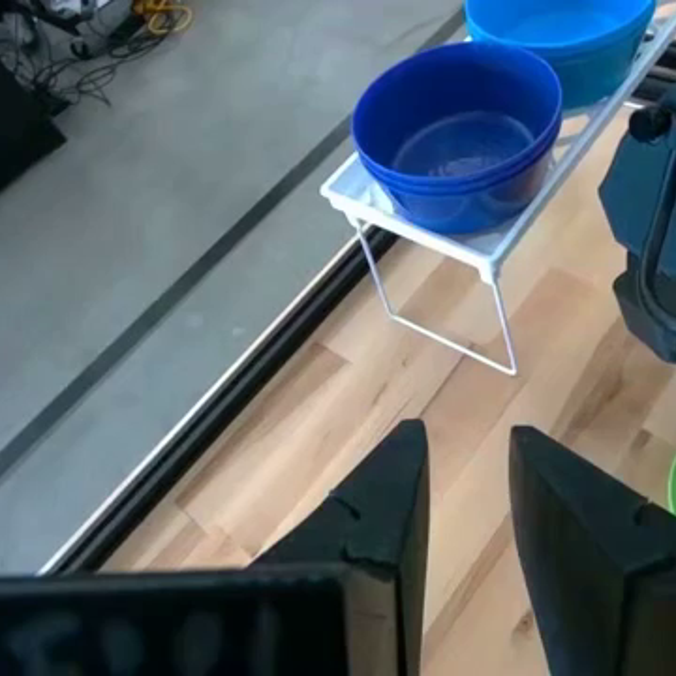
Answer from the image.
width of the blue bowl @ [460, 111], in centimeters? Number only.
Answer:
11.5
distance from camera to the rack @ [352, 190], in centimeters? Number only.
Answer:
39.5
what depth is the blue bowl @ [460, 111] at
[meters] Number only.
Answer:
0.399
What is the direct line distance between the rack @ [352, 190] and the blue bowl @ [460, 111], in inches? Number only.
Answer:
3.5
